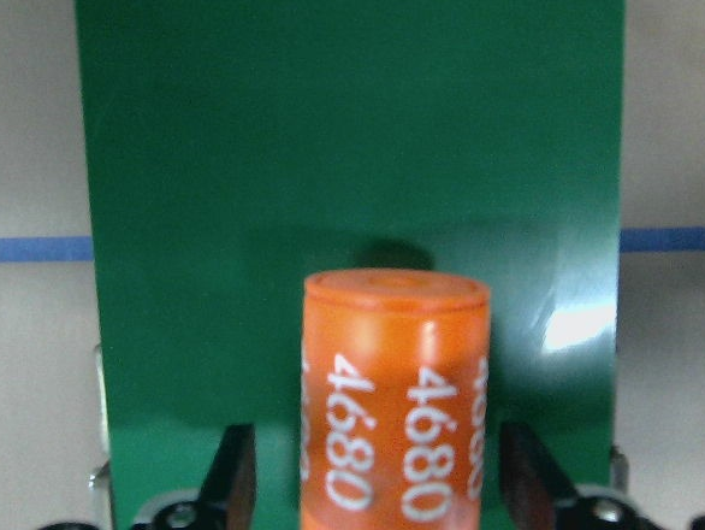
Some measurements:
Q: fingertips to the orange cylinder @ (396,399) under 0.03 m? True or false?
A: false
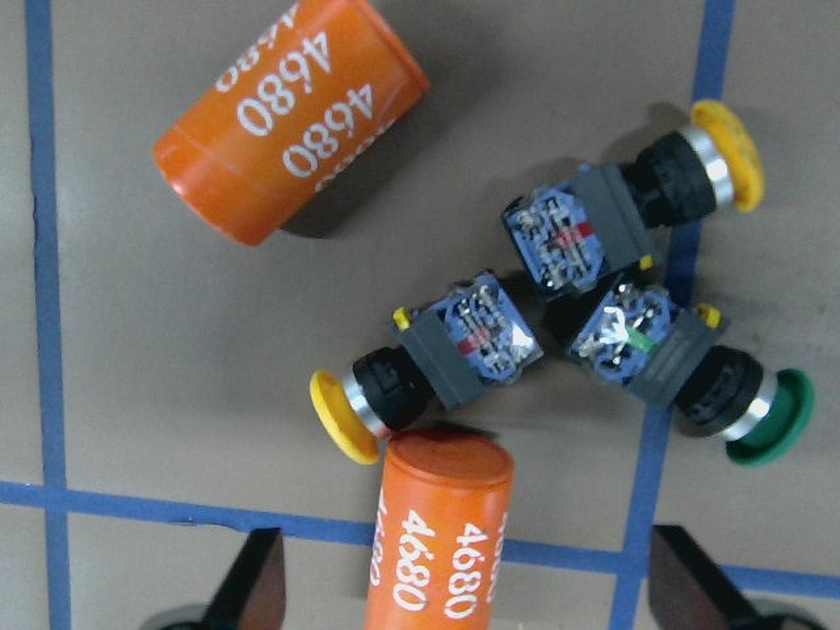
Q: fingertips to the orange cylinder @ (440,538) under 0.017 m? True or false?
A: false
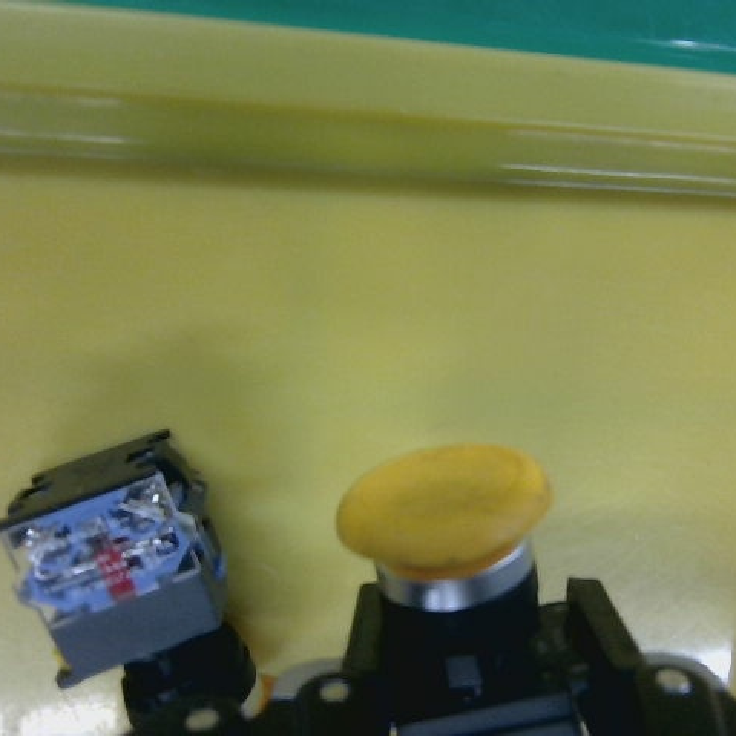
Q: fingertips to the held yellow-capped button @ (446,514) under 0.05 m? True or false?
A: true
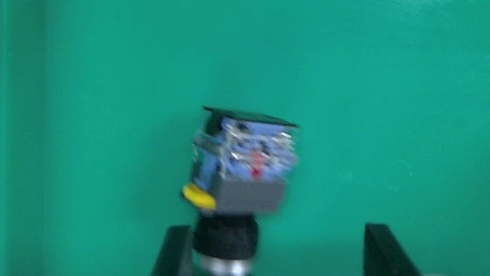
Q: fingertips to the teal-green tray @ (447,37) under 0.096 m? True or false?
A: false
